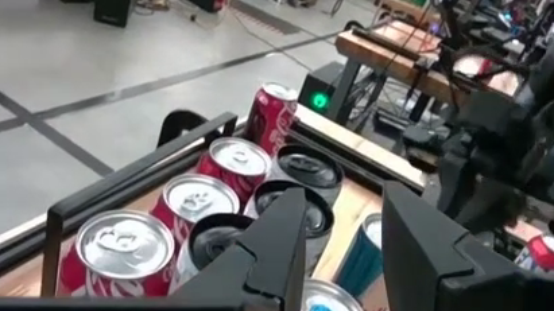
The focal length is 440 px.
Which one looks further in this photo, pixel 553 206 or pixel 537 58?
pixel 537 58

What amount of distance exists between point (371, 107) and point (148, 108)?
1367 millimetres

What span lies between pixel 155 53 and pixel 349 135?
268.1cm

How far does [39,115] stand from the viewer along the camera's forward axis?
7.087 ft

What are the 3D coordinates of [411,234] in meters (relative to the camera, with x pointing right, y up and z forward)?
(0.024, -0.014, 0.079)

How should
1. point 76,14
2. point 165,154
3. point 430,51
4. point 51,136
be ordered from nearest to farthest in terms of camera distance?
1. point 165,154
2. point 430,51
3. point 51,136
4. point 76,14

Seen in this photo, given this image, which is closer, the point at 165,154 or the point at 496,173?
the point at 165,154

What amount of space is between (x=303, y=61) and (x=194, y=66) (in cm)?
126.3

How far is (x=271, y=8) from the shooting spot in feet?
17.378

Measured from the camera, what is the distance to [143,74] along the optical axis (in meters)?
2.898

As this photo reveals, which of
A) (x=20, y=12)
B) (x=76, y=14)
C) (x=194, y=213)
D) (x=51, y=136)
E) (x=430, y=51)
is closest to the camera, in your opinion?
(x=194, y=213)

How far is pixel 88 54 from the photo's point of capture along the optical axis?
289.6 centimetres

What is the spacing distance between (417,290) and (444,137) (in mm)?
375

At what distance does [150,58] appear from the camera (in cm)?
314.3

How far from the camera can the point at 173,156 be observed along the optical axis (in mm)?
343

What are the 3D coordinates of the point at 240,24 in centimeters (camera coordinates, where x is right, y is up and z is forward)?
(-38.2, 137.9, 454.5)

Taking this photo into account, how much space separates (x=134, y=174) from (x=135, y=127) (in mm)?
2144

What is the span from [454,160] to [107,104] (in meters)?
2.346

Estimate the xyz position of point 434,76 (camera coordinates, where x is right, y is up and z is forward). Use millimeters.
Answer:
(616, 311, 1670)

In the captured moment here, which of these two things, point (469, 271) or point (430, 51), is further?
point (430, 51)

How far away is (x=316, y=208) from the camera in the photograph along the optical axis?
28.9 cm

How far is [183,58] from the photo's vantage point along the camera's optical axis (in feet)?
10.946

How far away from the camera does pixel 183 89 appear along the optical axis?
9.466ft
